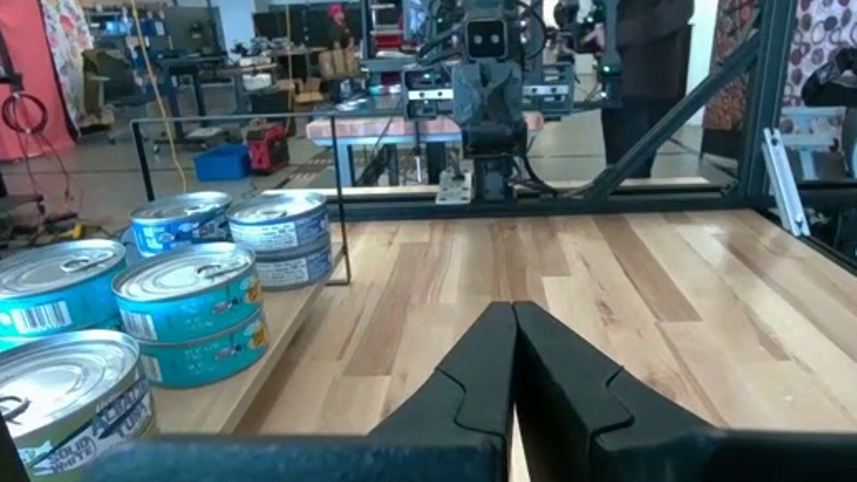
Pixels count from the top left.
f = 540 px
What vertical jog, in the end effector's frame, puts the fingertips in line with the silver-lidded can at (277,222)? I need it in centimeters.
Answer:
Down: 9 centimeters.
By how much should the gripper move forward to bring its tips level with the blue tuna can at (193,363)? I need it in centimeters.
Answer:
Roughly 18 centimeters.
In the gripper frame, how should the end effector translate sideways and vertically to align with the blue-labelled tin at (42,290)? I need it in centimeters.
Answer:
Left: 27 centimeters, down: 9 centimeters.
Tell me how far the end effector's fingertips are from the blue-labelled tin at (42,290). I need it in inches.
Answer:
Roughly 14 inches.
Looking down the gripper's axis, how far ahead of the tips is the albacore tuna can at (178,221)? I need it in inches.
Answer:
Roughly 13 inches.
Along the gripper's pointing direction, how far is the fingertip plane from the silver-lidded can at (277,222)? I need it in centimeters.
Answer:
Roughly 33 centimeters.
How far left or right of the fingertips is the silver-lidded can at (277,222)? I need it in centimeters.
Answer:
Left: 17 centimeters.
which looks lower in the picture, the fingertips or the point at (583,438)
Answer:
The point at (583,438).
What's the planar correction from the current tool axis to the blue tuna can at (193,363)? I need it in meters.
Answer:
Left: 0.18 meters, down: 0.13 meters.
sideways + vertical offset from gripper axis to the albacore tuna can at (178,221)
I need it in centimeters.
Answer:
Left: 26 centimeters, down: 9 centimeters.
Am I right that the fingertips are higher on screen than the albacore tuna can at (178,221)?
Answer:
No.
